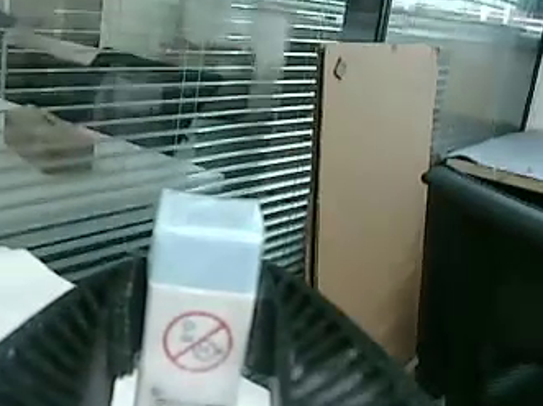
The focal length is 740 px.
1. At what distance from the camera does the block at (x=197, y=395) appear (inches)?
Roughly 5.3 in.
2. For this image, determine the depth of the spot at pixel (x=89, y=135). Report lengths in inches.
Approximately 37.4 in.
3. Length of the straight line joining the spot at pixel (x=378, y=177) and the block at (x=197, y=395) (inches)?
Just about 51.5 in.
4. Let me know the depth of the spot at pixel (x=297, y=326). Report lengths in inches.
Its depth is about 4.6 in.
5. depth from camera for the spot at pixel (x=492, y=130)
Report lengths in inches.
Maybe 83.6 in.
